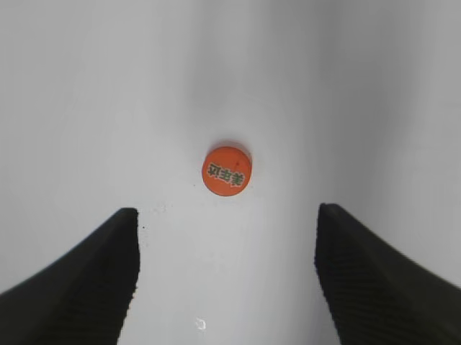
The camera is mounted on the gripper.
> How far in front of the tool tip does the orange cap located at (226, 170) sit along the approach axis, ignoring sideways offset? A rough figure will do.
In the pointing direction, the distance still to close between the jaws and the orange cap located at (226, 170) is 0.08 meters.
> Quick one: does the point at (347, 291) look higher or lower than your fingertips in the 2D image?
The point at (347, 291) is lower in the 2D image.
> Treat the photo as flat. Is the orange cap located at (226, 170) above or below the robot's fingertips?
In the photo, the orange cap located at (226, 170) is above the robot's fingertips.
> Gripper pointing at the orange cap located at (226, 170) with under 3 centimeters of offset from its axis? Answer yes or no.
yes
